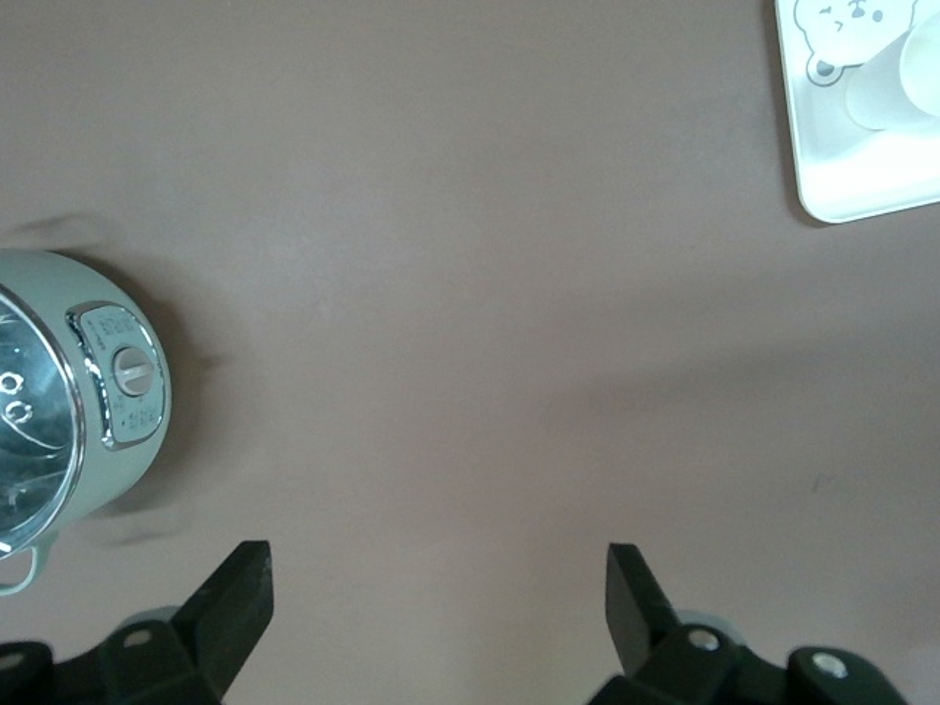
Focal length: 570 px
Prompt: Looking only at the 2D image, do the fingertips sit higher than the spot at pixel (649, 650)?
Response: yes

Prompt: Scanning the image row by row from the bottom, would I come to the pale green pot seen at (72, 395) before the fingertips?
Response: no

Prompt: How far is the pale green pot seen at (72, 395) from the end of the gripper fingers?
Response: 37.8 cm

